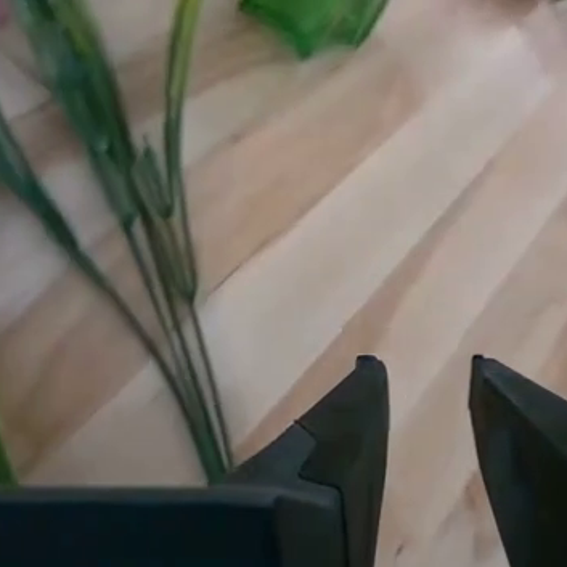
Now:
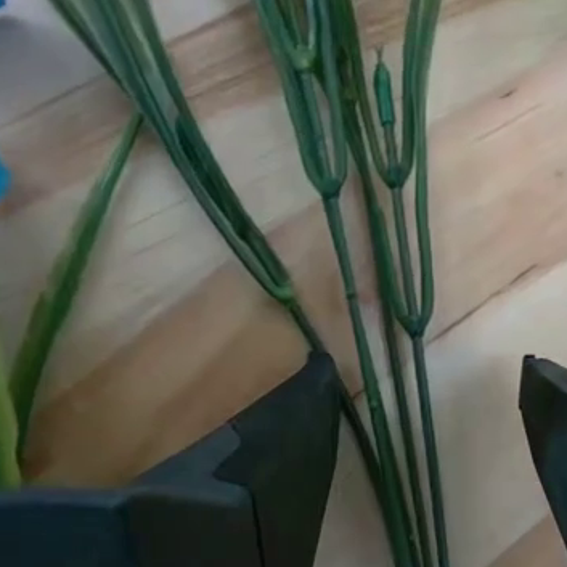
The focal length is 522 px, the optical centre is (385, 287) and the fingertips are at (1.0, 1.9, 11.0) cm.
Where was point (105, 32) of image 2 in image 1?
out of view
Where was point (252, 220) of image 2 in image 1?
[78, 239]
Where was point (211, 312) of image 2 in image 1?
[65, 297]
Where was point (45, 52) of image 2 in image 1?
out of view
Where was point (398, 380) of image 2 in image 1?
[182, 330]
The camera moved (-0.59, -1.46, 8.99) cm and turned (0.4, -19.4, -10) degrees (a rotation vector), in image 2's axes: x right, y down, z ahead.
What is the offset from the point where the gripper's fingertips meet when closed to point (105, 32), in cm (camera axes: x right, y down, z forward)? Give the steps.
Same point in image 1: out of view, so can't triangulate
Depth by eye ≈ 10.5 cm
Right of the camera = (x − centre x) × depth / focal length = (105 − 385) × 10.5 / 522 = -5.6 cm
Down from the camera = (y − centre y) × depth / focal length = (32 − 287) × 10.5 / 522 = -5.1 cm
Offset = (right, down, depth) − fingertips = (-5.6, -5.1, 10.5) − (1.0, 1.9, 11.0) = (-6.6, -7.0, -0.5) cm
Between the fingers? no
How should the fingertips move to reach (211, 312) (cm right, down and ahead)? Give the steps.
Same point in image 1: (65, 297)
Lens distortion: small
Without the rotation = (65, 297) rotated by (-0.4, 19.4, 10) degrees = (275, 265)
Disparity in x = 275 − 211 = 64 px
Pixels from centre = 275 − 385 = -110 px
Depth = (focal length × move right − pixels from centre × move ahead) / disparity = (522 × (-0.59) − (-110) × 8.99) / 64 = (-307.98 − (-988.9)) / 64 = 680.92 / 64 = 10.6 cm
Right of the camera = (x − centre x) × depth / focal length = (211 − 385) × 10.6 / 522 = -3.5 cm
Down from the camera = (y − centre y) × depth / focal length = (312 − 287) × 10.6 / 522 = 0.5 cm
Offset = (right, down, depth) − fingertips = (-3.5, 0.5, 10.6) − (1.0, 1.9, 11.0) = (-4.5, -1.4, -0.4) cm
Between the fingers? maybe
